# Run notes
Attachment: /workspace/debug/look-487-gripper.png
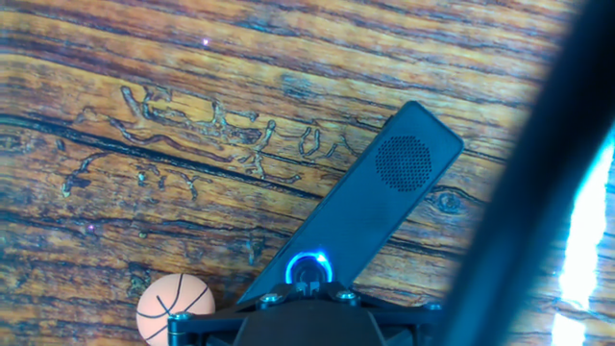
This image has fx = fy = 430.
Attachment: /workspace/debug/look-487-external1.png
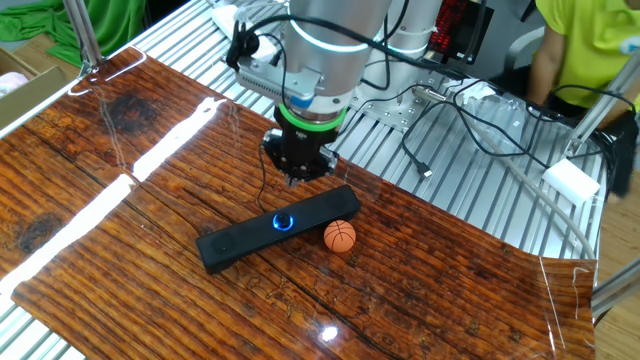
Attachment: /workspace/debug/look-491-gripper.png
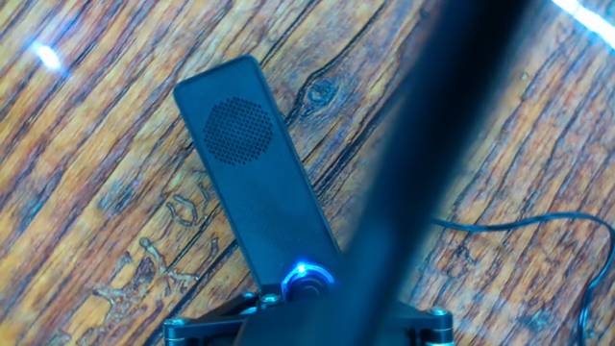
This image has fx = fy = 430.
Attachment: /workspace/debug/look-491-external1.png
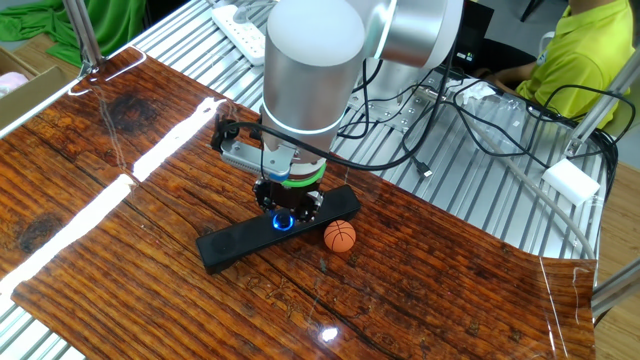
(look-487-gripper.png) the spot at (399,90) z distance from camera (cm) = 39.3
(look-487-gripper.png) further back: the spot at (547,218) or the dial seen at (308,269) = spot at (547,218)
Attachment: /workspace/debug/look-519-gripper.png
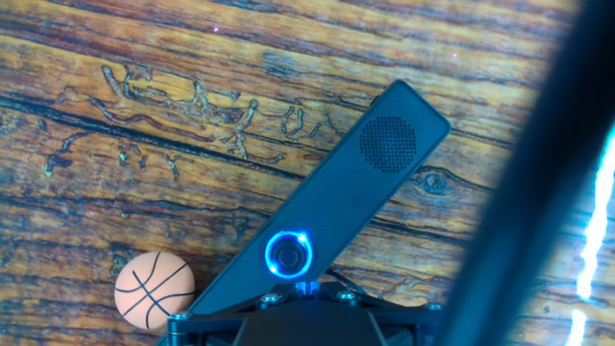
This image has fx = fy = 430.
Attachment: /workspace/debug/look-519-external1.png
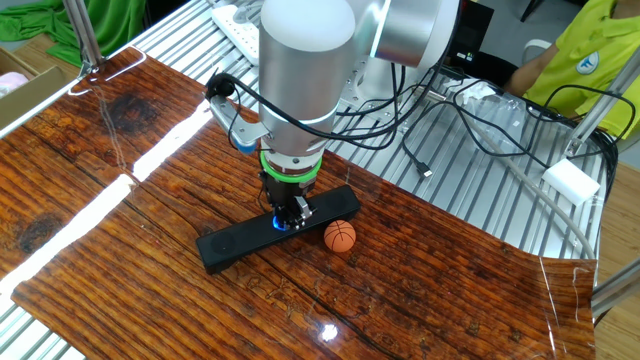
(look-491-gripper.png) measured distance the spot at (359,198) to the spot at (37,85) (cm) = 26.0
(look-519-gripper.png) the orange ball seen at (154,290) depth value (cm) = 32.7
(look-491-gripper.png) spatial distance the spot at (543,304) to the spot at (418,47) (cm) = 22.7
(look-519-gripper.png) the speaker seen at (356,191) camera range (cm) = 33.3
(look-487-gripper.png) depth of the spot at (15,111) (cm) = 36.9
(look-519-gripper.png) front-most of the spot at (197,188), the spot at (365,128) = spot at (365,128)
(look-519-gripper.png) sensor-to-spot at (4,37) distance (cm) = 36.9
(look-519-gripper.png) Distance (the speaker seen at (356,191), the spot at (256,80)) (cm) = 13.5
